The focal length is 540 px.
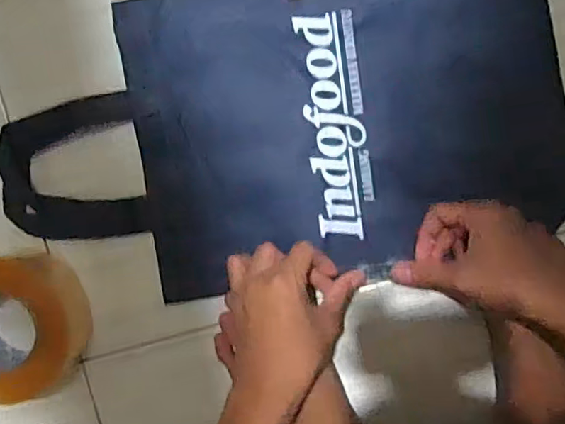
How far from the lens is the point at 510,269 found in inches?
17.10

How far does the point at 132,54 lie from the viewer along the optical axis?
51.3cm

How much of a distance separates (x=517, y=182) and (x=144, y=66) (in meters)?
0.37

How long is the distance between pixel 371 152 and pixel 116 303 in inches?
12.09

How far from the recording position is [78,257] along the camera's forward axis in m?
0.56

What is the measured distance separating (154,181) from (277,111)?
142mm

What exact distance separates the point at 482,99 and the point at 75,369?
488mm

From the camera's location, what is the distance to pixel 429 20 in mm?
506

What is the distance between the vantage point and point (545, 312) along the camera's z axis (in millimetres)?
410

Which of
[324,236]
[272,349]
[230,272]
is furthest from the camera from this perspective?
[324,236]

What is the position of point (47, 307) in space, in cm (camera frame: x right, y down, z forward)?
(-24.9, 10.0, 55.5)

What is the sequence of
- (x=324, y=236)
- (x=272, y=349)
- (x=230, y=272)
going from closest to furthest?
(x=272, y=349), (x=230, y=272), (x=324, y=236)

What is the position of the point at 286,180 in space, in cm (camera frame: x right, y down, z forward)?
(0.2, -3.2, 52.4)

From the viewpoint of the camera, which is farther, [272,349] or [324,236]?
[324,236]

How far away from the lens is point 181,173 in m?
0.53

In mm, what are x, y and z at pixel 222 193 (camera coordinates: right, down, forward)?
(-61, -19, 533)

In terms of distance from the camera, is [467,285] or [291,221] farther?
[291,221]

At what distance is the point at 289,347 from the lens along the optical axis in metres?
0.42

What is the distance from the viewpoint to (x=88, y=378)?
56.7 centimetres

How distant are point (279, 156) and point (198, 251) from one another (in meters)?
0.12

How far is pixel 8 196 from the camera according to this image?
1.782 feet

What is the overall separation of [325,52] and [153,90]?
0.17 m

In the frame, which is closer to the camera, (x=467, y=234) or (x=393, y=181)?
(x=467, y=234)
